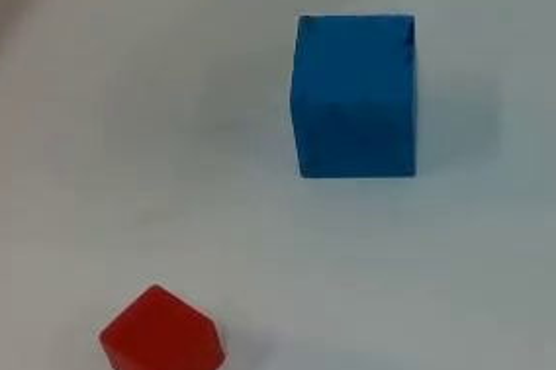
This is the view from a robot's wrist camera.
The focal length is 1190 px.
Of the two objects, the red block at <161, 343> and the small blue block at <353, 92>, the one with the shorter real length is the red block.
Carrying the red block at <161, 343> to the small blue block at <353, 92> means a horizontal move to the right in the frame.
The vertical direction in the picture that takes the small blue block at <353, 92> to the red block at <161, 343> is down.
